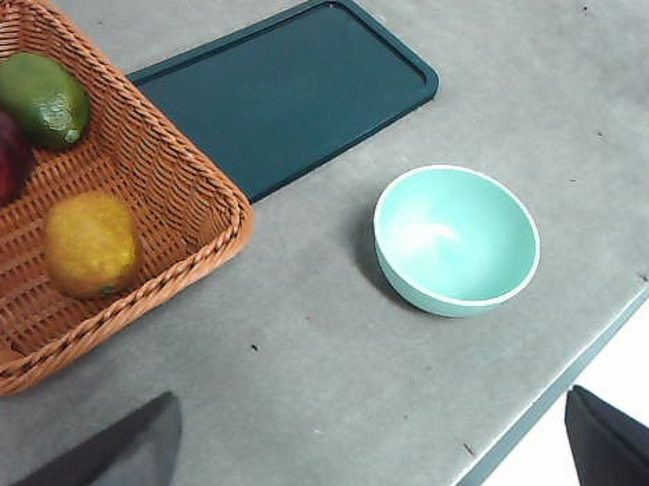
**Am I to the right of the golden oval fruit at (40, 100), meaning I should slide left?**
yes

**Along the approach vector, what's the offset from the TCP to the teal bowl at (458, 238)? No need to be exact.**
About 36 centimeters, forward only.

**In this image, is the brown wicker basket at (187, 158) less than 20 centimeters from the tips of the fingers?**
no

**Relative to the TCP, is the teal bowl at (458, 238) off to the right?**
yes

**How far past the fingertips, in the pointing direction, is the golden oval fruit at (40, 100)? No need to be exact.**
Roughly 34 centimeters ahead of the tips.

